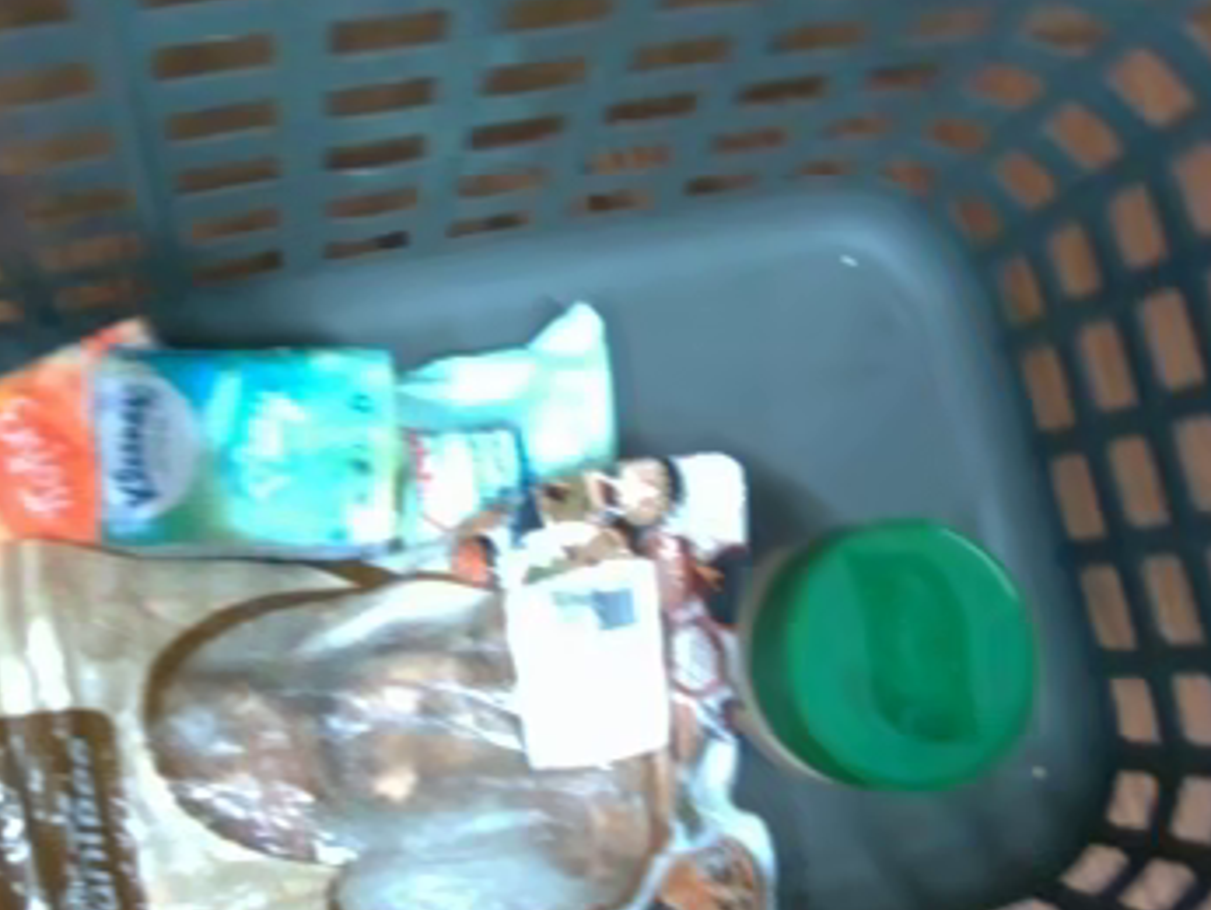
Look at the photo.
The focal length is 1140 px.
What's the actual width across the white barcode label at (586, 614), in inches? 1.5 inches
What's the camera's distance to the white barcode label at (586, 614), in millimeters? 293 millimeters
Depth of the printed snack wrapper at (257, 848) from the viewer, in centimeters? 29.0 centimeters
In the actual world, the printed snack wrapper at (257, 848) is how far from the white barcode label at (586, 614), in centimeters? 10.3 centimeters
